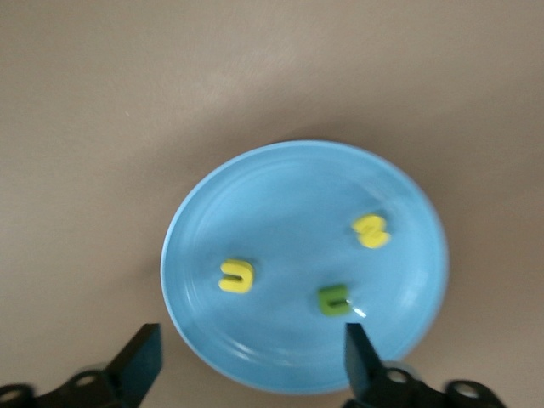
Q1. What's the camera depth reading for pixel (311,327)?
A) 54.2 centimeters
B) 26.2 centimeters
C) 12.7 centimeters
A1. B

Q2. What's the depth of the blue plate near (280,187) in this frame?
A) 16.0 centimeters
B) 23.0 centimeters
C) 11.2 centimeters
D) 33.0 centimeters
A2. B

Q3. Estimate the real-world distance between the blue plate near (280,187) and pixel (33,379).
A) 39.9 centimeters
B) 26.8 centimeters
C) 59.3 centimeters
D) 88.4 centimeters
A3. B

